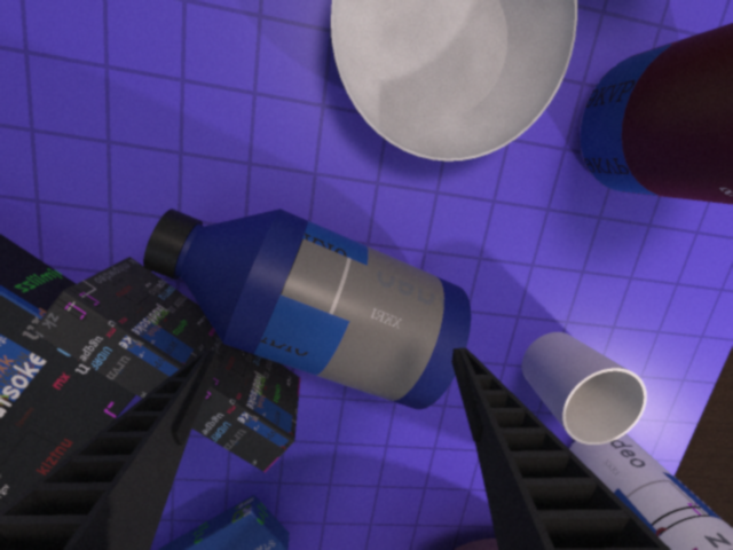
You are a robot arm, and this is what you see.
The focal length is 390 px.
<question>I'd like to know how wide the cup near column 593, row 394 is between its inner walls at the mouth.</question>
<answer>5 cm.</answer>
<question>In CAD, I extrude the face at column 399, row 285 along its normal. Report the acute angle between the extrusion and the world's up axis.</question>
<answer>53 degrees.</answer>
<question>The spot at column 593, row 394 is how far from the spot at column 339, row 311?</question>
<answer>19 cm.</answer>
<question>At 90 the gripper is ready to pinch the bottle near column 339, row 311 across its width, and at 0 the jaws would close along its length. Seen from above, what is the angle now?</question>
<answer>25 degrees.</answer>
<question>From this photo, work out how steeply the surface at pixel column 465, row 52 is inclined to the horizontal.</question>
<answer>0 degrees.</answer>
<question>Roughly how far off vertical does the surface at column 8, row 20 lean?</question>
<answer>90 degrees.</answer>
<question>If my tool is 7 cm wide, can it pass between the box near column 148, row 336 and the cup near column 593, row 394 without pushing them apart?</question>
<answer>Yes.</answer>
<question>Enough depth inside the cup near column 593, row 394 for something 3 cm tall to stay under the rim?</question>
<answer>Yes.</answer>
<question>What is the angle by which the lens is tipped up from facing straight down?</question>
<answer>18 degrees.</answer>
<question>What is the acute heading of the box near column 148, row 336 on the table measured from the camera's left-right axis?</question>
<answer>43 degrees.</answer>
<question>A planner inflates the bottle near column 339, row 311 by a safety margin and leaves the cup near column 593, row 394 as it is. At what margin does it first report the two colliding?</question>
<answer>8 cm.</answer>
